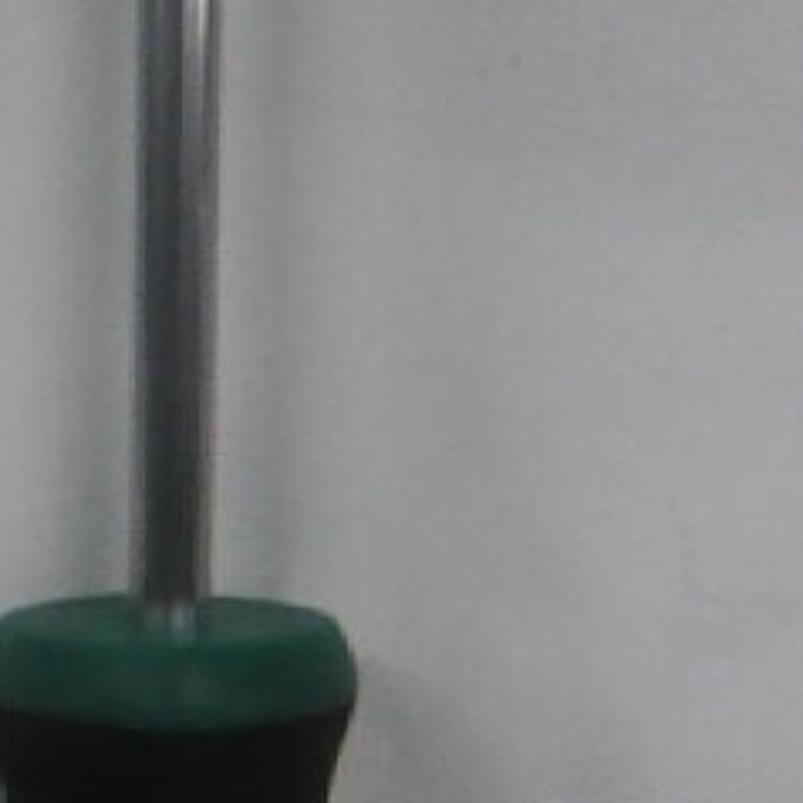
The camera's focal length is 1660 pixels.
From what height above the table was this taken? It's 128 mm up.
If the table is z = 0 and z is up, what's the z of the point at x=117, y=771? Its height is 17 mm.
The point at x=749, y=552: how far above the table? Its height is 0 mm.
